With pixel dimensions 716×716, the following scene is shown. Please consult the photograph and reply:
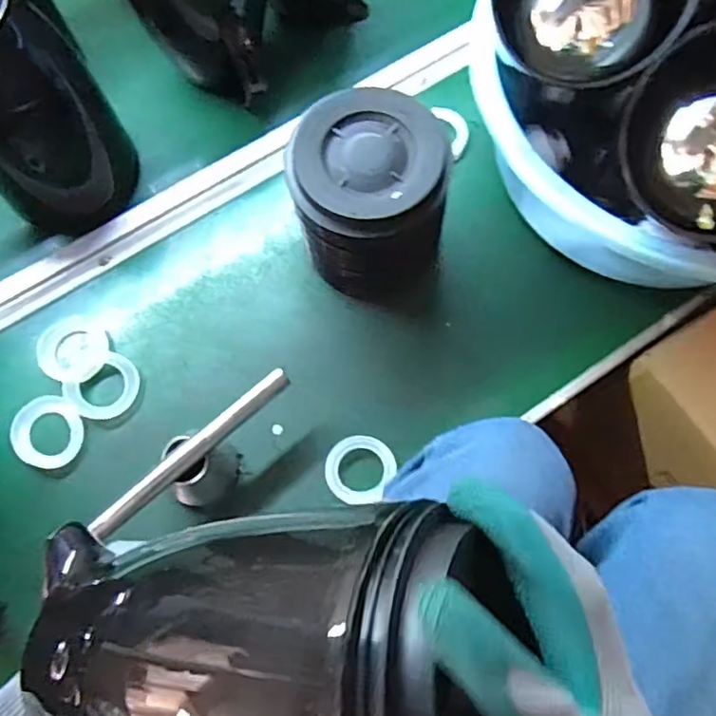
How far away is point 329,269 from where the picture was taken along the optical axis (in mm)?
564

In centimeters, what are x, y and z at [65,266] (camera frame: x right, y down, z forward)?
(-27.1, -8.5, 57.4)

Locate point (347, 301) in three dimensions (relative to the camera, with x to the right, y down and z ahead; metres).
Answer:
(-0.010, -0.052, 0.567)

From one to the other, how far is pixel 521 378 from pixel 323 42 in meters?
0.42

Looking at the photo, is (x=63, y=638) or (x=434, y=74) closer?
(x=63, y=638)

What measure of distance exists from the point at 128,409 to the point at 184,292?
0.12 m

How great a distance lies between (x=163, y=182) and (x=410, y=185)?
30.0cm

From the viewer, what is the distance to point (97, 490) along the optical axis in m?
0.53

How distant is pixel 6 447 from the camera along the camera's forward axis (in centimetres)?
51.2

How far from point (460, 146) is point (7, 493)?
1.685ft

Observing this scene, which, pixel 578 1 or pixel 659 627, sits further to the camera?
pixel 578 1

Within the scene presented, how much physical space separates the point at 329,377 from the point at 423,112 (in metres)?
0.23

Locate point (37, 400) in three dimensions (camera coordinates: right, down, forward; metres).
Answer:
(-0.270, 0.036, 0.523)

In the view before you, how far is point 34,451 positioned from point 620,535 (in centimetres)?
45.9

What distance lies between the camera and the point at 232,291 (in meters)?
0.57

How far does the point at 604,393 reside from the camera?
70.8 centimetres

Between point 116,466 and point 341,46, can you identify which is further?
point 341,46

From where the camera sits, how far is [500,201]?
60.8 cm

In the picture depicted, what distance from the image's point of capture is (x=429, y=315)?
0.56 m

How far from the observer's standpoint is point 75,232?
59.0cm

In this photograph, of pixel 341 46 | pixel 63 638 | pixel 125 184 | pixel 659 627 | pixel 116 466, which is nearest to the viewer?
pixel 63 638

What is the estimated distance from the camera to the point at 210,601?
1.065 feet

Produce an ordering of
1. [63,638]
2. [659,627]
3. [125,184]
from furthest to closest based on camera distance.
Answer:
[125,184]
[659,627]
[63,638]
